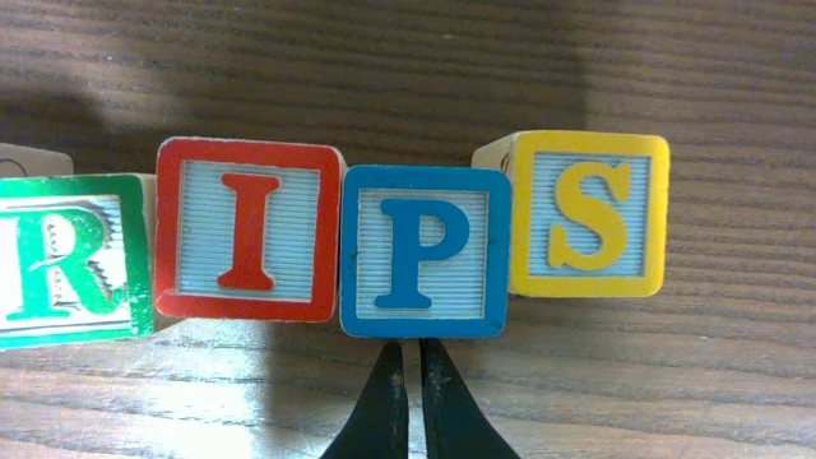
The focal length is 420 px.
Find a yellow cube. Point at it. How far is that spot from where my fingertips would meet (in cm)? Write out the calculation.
Where the fingertips would meet: pixel (403, 379), depth ≈ 9.5 cm
Yellow cube: pixel (588, 177), depth ≈ 7.4 cm
Forward = object depth − fingertip depth = 7.4 − 9.5 = -2.1 cm
Right of the fingertips ≈ 3.3 cm
Down from the fingertips ≈ -4.4 cm
Distance = √(forward² + right² + down²) = √((-2.1)² + 3.3² + (-4.4)²) = 5.9 cm
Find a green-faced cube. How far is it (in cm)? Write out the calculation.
Position in the image: (78, 221)
Edges: (77, 176), (77, 341)
Apparent span = 341 − 176 = 165 px
Real span ≈ 2.7 cm
Depth = focal length × real span / apparent span = 420 × 2.7 / 165 = 6.9 cm
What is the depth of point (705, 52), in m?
0.106
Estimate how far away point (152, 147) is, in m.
0.096
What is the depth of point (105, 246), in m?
0.067
